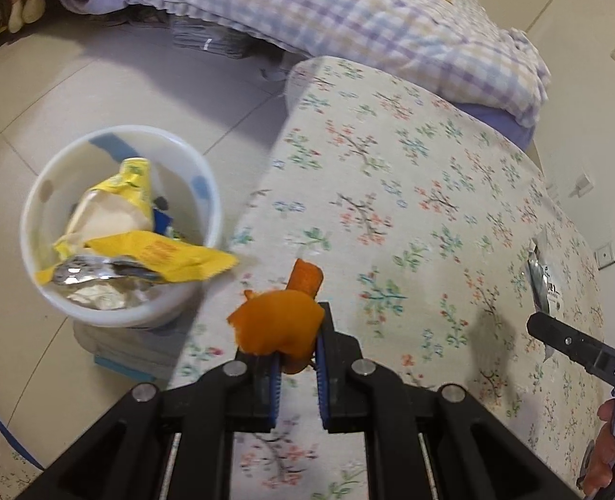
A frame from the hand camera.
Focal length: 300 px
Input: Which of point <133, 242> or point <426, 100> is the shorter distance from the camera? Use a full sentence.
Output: Of point <133, 242> and point <426, 100>, the lower depth value goes to point <133, 242>.
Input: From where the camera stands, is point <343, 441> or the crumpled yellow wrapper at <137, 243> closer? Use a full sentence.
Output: Measured from the camera, the closer of point <343, 441> and the crumpled yellow wrapper at <137, 243> is point <343, 441>.
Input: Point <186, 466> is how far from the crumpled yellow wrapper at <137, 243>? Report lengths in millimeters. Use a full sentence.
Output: The crumpled yellow wrapper at <137, 243> and point <186, 466> are 214 millimeters apart.
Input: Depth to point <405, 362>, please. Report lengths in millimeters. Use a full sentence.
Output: The picture puts point <405, 362> at a depth of 212 millimeters.
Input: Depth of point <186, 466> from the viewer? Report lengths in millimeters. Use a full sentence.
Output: The range from the camera to point <186, 466> is 41 millimeters.
